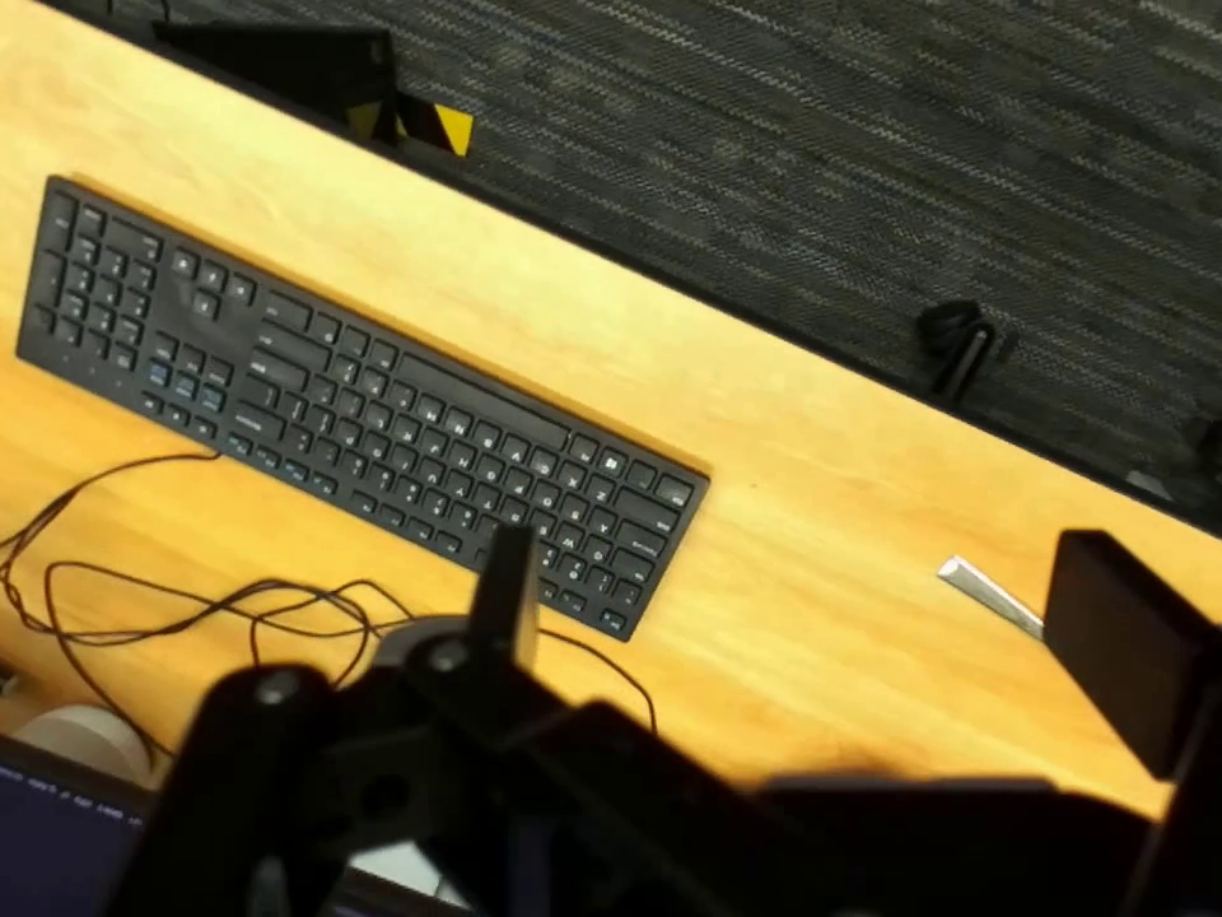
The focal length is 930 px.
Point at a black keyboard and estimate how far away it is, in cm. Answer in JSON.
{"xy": [359, 415], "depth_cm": 60.2}
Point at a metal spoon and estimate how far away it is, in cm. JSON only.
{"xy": [993, 596], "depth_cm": 56.1}
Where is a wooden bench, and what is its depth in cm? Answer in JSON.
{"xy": [850, 536], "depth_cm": 56.5}
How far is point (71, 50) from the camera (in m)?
0.567
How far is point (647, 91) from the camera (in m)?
1.269
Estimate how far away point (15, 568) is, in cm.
74.8
